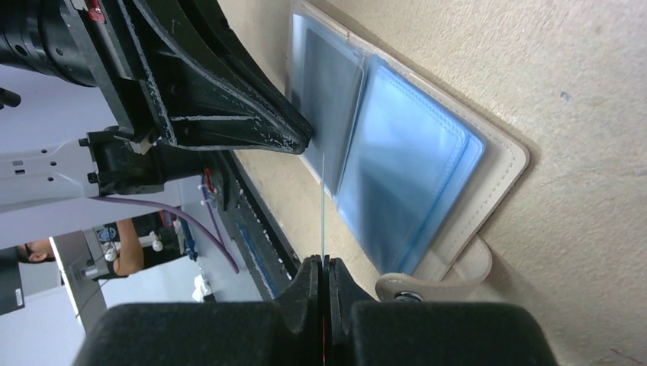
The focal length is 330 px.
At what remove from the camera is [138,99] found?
0.619 feet

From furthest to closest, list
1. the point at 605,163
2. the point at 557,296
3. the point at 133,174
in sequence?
the point at 133,174 > the point at 557,296 > the point at 605,163

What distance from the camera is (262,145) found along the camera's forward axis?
209mm

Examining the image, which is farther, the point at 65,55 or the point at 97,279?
the point at 97,279

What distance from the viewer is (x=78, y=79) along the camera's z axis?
18.5 cm

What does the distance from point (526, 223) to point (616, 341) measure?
41mm

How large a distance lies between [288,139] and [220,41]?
0.065 m

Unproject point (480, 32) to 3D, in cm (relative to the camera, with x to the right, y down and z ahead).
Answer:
(5.1, -5.3, 11.2)

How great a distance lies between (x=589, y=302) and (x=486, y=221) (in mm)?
40

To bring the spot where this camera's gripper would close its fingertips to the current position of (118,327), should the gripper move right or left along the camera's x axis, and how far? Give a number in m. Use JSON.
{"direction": "left", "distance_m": 0.018}

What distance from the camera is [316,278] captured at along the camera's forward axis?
10.5cm

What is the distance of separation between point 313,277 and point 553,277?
0.081 metres

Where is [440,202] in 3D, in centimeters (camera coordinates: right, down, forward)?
(4.5, 0.6, 13.4)

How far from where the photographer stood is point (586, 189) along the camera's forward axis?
0.096 metres

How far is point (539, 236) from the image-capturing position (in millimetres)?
111

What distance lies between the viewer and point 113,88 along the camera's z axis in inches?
6.62

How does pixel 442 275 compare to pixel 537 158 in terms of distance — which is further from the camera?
pixel 442 275

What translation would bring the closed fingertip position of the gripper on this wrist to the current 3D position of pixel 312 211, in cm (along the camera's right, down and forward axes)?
(-1.1, -0.8, 11.0)

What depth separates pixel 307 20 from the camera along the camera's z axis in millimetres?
178

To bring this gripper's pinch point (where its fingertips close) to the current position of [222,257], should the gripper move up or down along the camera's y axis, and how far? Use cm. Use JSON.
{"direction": "down", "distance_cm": 10.2}

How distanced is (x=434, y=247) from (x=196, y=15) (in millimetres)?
165

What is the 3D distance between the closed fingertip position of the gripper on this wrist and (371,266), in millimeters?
68

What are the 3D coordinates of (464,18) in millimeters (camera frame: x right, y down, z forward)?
(47, -59, 115)

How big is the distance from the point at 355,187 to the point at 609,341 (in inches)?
4.79

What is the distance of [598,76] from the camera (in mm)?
87

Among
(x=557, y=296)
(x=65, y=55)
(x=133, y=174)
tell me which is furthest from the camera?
(x=133, y=174)

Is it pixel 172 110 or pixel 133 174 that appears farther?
pixel 133 174
